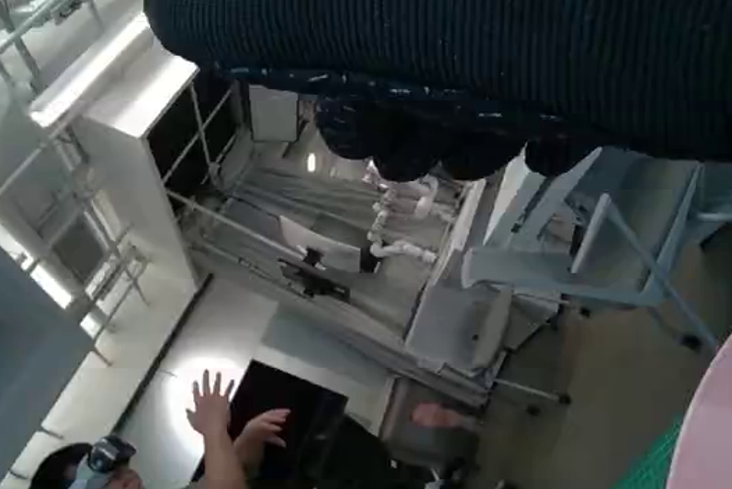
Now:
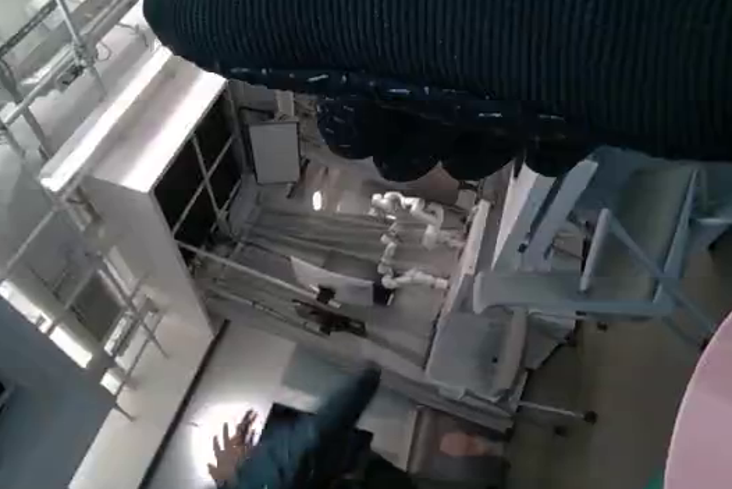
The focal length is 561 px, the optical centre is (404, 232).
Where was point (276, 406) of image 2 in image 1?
[254, 363]
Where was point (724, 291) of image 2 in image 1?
[711, 288]
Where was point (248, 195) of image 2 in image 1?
[242, 151]
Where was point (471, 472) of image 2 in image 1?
[441, 443]
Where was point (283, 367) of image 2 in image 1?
[264, 325]
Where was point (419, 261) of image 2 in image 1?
[409, 232]
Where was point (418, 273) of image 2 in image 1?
[406, 244]
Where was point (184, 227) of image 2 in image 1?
[175, 177]
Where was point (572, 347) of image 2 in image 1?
[553, 330]
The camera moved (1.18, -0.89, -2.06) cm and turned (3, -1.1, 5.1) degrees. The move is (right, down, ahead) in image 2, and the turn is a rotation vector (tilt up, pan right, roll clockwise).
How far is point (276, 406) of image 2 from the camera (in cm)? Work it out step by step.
Same point in image 1: (254, 363)
Lens distortion: small
Corrected for the turn = (254, 363) rotated by (-3, 1.1, -5.1) degrees = (277, 406)
Disparity in x = 277 − 276 = 1 px, too small to triangulate
Estimated depth ≈ 416.3 cm
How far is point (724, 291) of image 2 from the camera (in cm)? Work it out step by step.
Same point in image 1: (711, 288)
Lens distortion: small
Corrected for the turn = (711, 288) rotated by (-3, 1.1, -5.1) degrees = (732, 290)
Disparity in x = 732 − 724 = 8 px, too small to triangulate
Estimated depth ≈ 182.5 cm
